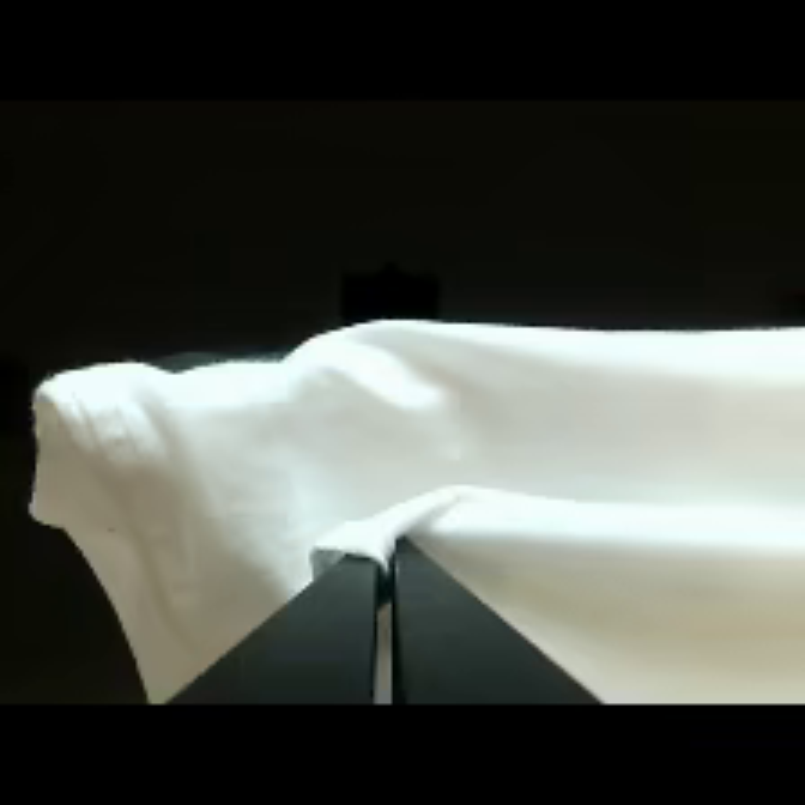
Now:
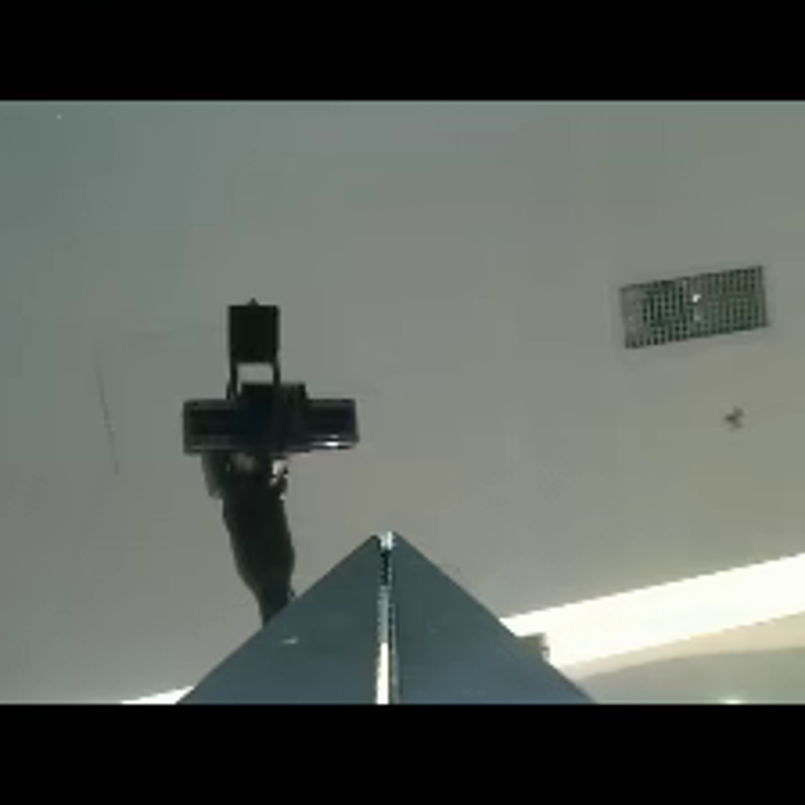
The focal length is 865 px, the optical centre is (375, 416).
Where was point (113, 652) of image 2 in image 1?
out of view
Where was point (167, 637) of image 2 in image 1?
out of view
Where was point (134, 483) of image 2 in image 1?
out of view
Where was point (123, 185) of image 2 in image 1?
out of view
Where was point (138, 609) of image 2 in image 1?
out of view
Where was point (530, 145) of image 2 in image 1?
out of view
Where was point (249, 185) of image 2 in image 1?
out of view
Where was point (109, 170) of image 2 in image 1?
out of view
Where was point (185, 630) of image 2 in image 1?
out of view
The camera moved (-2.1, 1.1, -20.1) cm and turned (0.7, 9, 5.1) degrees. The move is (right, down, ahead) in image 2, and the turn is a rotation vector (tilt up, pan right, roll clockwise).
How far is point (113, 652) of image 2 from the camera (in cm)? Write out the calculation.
Same point in image 1: out of view, so can't triangulate
Depth ~ 40.5 cm
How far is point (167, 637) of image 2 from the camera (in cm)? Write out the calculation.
Same point in image 1: out of view, so can't triangulate
Depth ~ 40.7 cm
